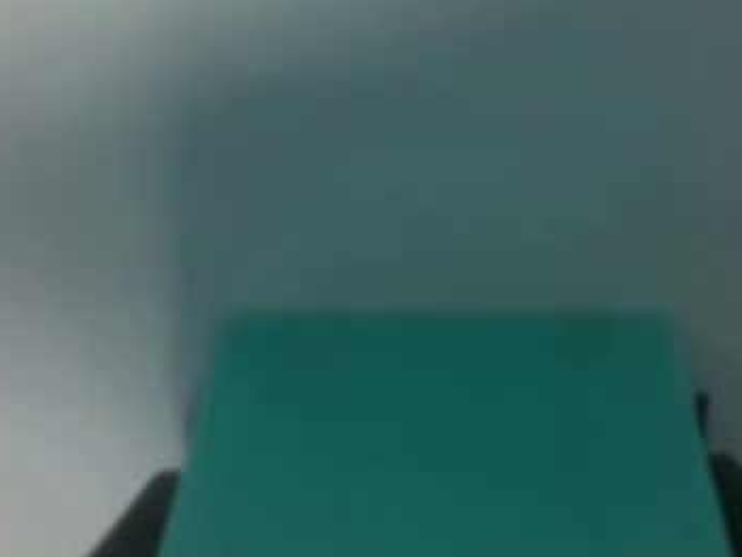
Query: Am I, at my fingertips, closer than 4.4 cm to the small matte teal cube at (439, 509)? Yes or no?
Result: yes
